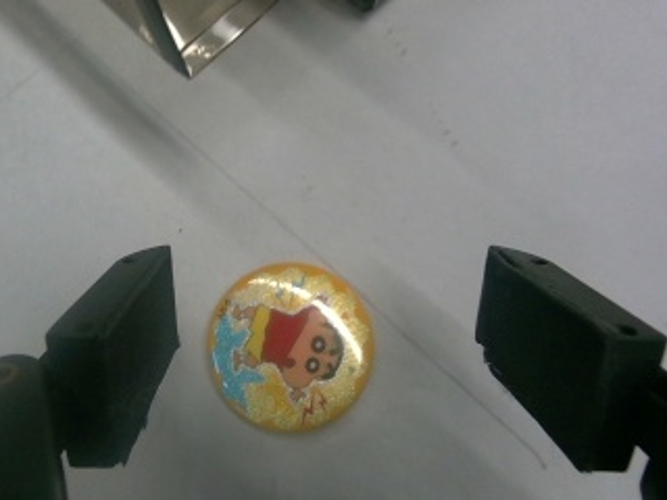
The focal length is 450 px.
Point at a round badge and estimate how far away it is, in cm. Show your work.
Pixel: (292, 332)
Endpoints: (290, 265), (290, 430)
Apparent size = 430 − 265 = 165 px
Physical size ≈ 4.3 cm
Depth = focal length × physical size / apparent size = 450 × 4.3 / 165 = 11.7 cm
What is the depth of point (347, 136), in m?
0.140
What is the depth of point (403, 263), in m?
0.131
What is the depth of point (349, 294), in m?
0.124
